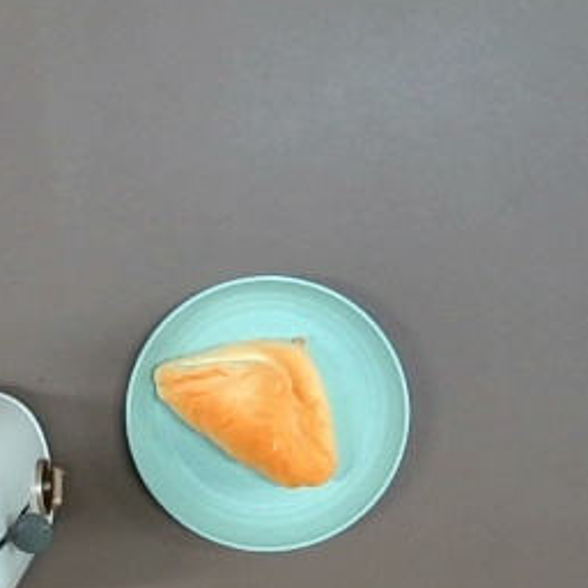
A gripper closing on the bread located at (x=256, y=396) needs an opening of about 0.09m.
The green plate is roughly 0.20m across.
